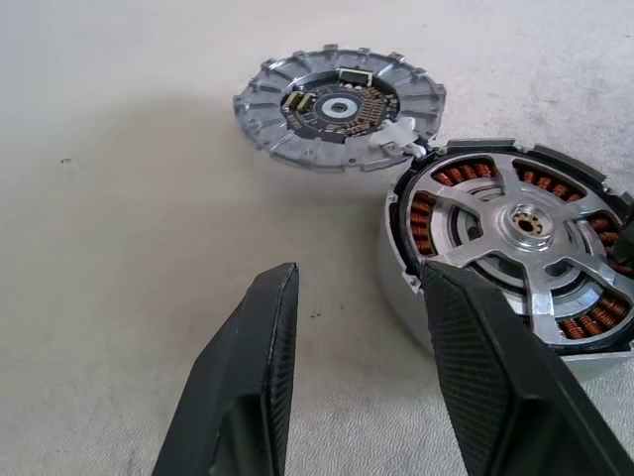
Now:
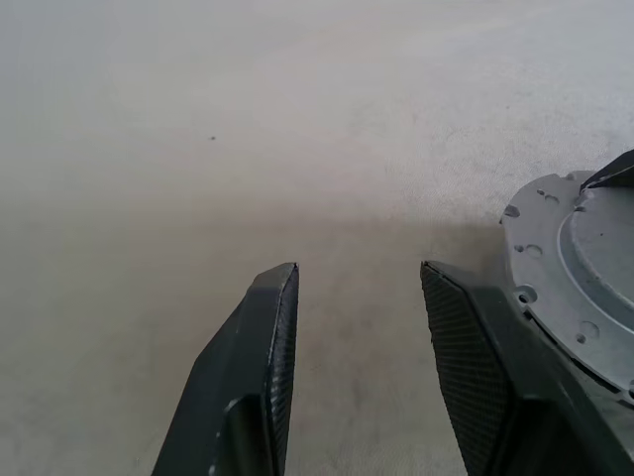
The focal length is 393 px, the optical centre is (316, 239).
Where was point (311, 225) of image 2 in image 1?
[179, 249]
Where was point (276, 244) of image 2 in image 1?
[137, 275]
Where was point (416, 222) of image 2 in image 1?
[300, 237]
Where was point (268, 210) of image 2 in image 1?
[131, 234]
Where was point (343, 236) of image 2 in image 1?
[215, 260]
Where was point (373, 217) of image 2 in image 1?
[252, 234]
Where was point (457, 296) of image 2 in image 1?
on the gripper
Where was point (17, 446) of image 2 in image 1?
out of view
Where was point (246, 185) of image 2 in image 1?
[106, 205]
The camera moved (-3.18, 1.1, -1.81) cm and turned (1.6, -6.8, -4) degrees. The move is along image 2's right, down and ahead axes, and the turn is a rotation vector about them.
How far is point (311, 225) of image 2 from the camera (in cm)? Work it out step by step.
Same point in image 1: (179, 249)
Lens distortion: small
Without the rotation = (179, 249) rotated by (-1.6, 6.8, 4) degrees = (229, 252)
Shift in x = 229 - 311 = -82 px
Pixels from centre = 229 - 316 = -87 px
Depth = (focal length * move right - pixels from centre * move ahead) / shift = (393 * (-3.18) - (-87) * (-1.81)) / (-82) = (-1249.74 - 157.47) / (-82) = -1407.21 / (-82) = 17.2 cm
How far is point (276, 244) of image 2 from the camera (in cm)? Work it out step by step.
Same point in image 1: (137, 275)
Lens distortion: small
Without the rotation = (137, 275) rotated by (-1.6, 6.8, 4) degrees = (188, 274)
Shift in x = 188 - 276 = -88 px
Pixels from centre = 188 - 316 = -128 px
Depth = (focal length * move right - pixels from centre * move ahead) / shift = (393 * (-3.18) - (-128) * (-1.81)) / (-88) = (-1249.74 - 231.68) / (-88) = -1481.42 / (-88) = 16.8 cm
